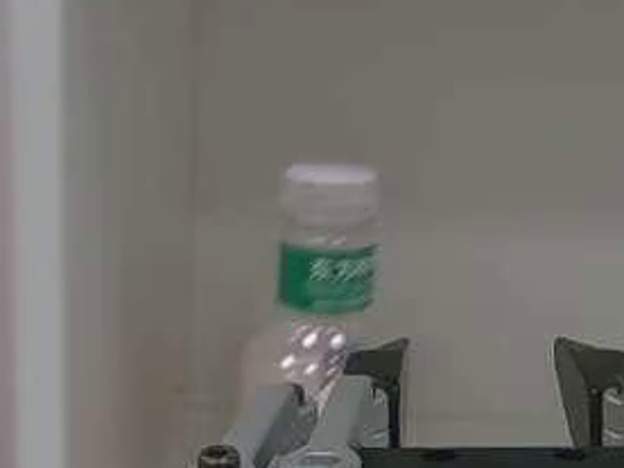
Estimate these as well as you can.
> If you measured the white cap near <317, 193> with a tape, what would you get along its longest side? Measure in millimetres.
37
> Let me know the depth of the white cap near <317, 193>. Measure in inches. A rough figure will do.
14
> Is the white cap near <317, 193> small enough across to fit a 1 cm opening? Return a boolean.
False
